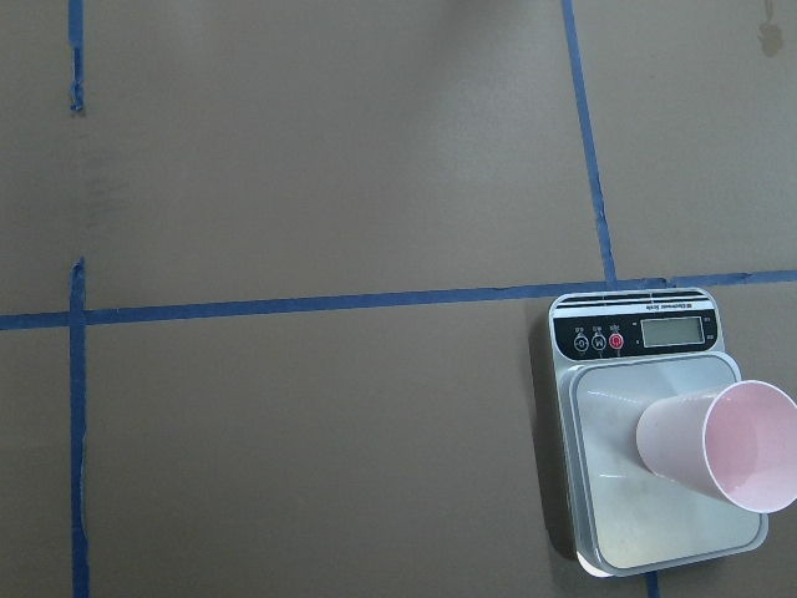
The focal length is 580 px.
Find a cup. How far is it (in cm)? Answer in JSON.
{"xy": [724, 441], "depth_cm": 39.7}
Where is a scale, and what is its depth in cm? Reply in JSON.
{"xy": [613, 354], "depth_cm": 44.3}
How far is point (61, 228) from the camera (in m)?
0.399
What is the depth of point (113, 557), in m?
0.372
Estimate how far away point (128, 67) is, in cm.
42.6
